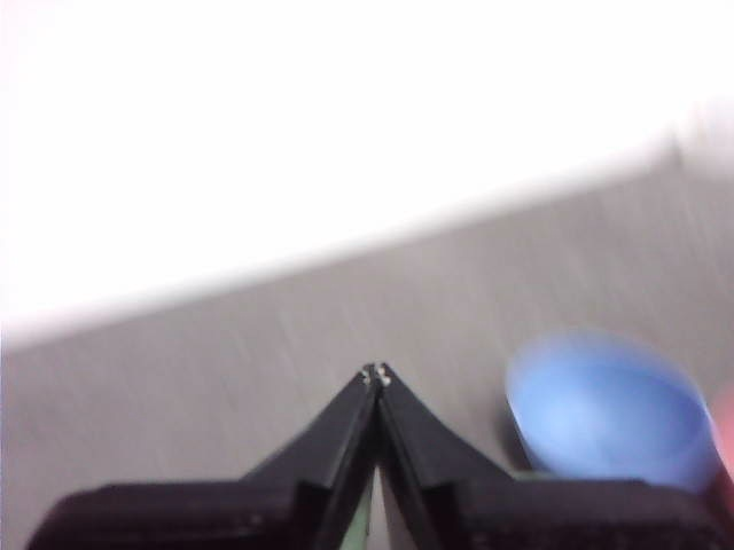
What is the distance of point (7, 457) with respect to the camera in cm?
54.5

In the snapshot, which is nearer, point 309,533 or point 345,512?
point 309,533

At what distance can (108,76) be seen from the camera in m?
0.671

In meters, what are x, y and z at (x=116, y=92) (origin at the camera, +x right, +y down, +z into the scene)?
(-0.338, -0.240, 0.683)

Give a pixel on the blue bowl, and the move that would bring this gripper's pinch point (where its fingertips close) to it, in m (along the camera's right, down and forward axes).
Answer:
[609, 407], offset (0.215, 0.094, 0.349)

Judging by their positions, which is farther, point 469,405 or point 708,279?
point 708,279

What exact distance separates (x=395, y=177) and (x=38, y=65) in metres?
0.515

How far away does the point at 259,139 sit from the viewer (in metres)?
0.777

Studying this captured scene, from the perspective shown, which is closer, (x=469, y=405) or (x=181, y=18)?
(x=469, y=405)

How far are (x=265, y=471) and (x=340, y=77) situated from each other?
770 millimetres

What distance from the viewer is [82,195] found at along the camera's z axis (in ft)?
2.377

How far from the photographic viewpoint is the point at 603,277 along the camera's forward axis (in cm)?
71.3

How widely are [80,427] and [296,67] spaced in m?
0.541

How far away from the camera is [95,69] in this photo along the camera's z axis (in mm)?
663

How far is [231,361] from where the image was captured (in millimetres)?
647

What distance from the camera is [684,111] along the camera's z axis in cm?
103.1

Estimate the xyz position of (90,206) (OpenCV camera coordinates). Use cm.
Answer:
(-40.1, -9.7, 73.5)

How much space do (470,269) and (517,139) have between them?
0.303 metres
